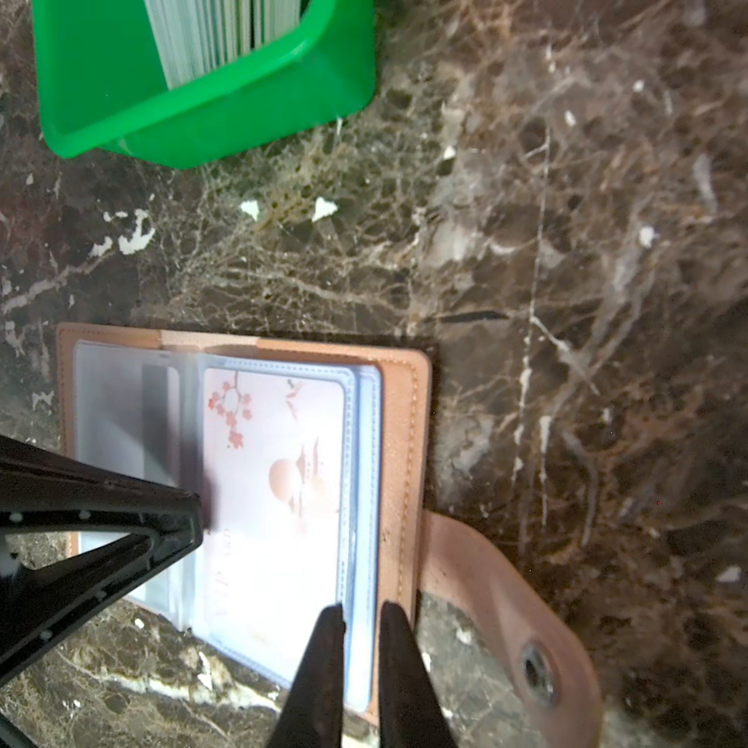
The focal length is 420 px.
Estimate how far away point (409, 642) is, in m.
0.078
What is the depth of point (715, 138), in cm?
8.4
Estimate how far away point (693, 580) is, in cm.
9.1
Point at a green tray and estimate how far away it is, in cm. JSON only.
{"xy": [302, 81], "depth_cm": 9.6}
